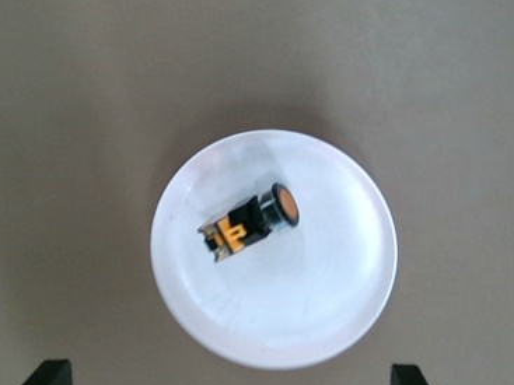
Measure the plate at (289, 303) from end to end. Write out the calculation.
Physical size: about 18.6 cm
Edges: (151, 249), (397, 249)
Size in the image = 397 - 151 = 246 px
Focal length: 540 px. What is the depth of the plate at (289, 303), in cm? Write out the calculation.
Depth = focal length * physical size / size in the image = 540 * 18.6 / 246 = 40.8 cm
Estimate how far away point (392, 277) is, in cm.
40.3
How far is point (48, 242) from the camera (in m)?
0.443
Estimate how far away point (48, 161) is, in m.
0.431
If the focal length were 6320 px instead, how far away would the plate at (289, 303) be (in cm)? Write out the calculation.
Depth = focal length * physical size / size in the image = 6320 * 18.6 / 246 = 477.9 cm
